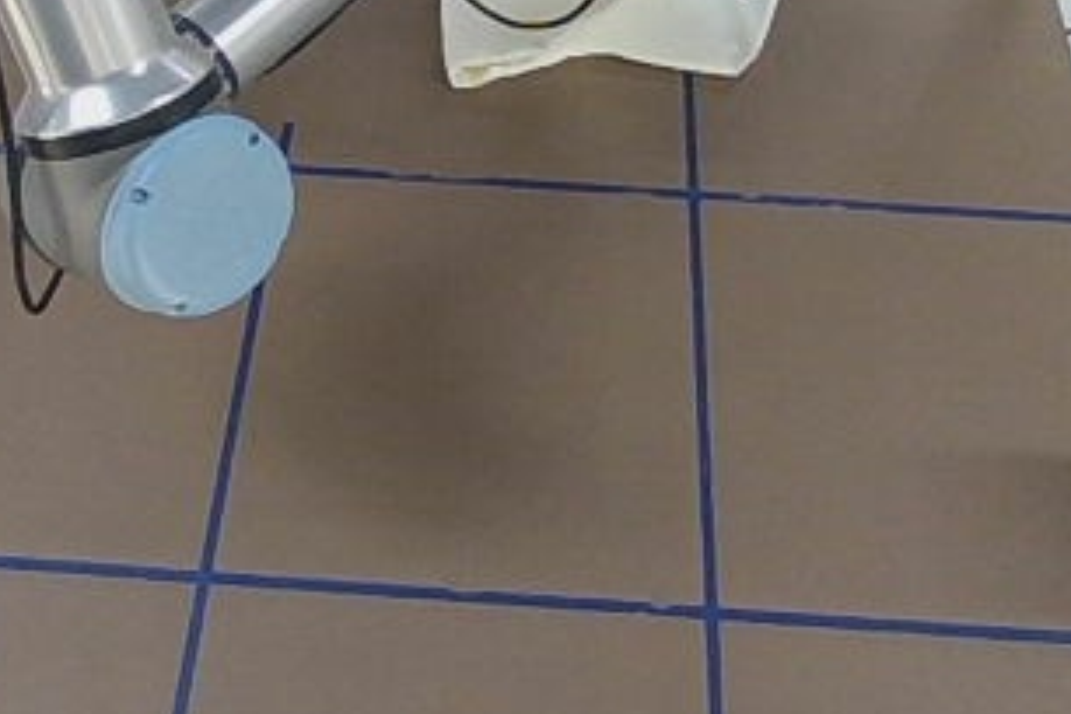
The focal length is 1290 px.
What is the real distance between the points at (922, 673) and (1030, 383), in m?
0.285
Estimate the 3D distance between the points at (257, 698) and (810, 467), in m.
0.480
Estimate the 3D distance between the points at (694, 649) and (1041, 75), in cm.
71.2
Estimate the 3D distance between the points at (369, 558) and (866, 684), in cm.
39.0
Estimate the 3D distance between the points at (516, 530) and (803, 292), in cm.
35.0
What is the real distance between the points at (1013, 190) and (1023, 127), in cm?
8.2
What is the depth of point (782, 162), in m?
1.259
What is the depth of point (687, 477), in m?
1.065
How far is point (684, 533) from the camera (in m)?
1.039
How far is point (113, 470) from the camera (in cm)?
106.9
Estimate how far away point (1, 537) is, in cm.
103.5
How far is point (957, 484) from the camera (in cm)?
106.6
